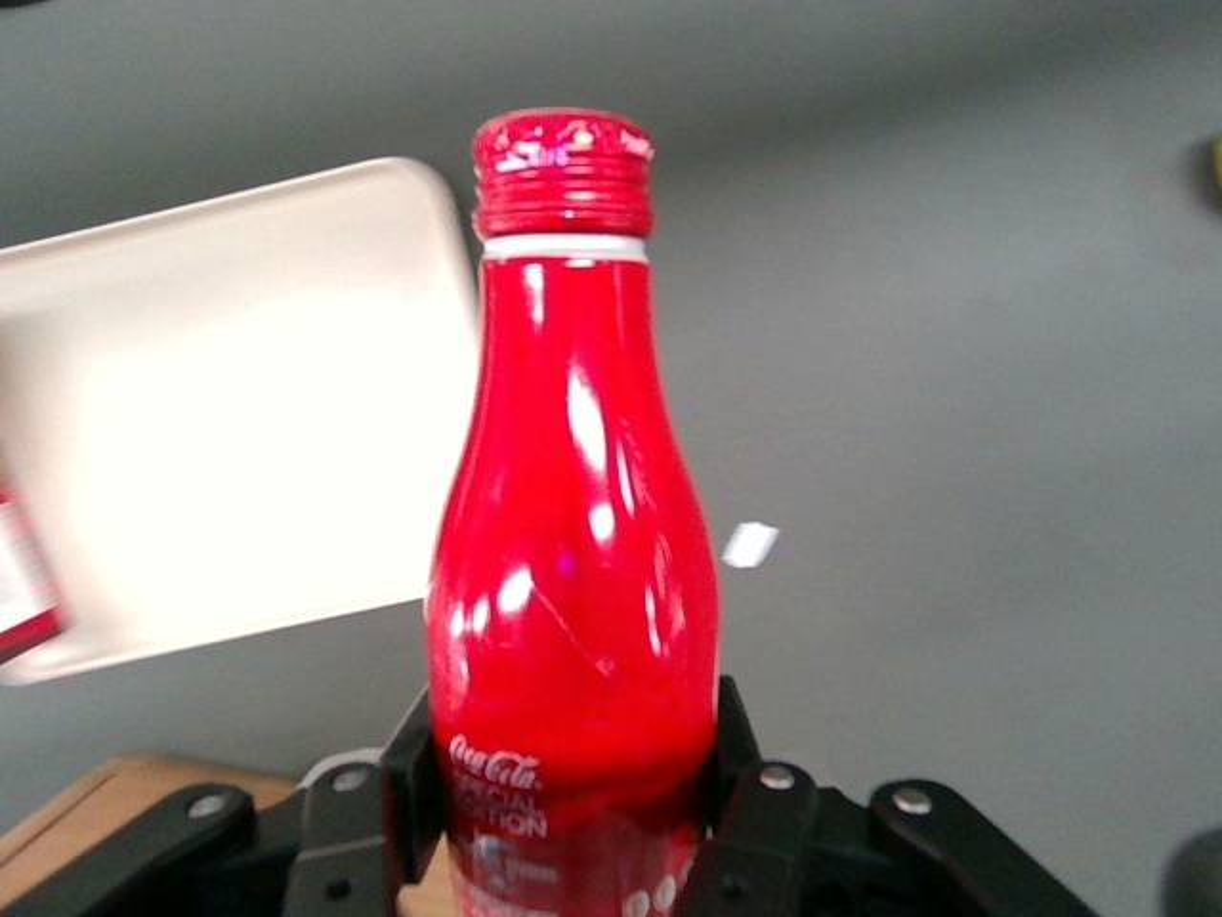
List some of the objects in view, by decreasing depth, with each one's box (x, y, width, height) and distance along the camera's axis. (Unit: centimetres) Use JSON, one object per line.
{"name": "small white paper piece", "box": [722, 522, 57, 45], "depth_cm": 47.3}
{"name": "white plastic tray", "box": [0, 160, 477, 524], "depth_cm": 46.6}
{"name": "red and white package", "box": [0, 466, 63, 199], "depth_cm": 44.1}

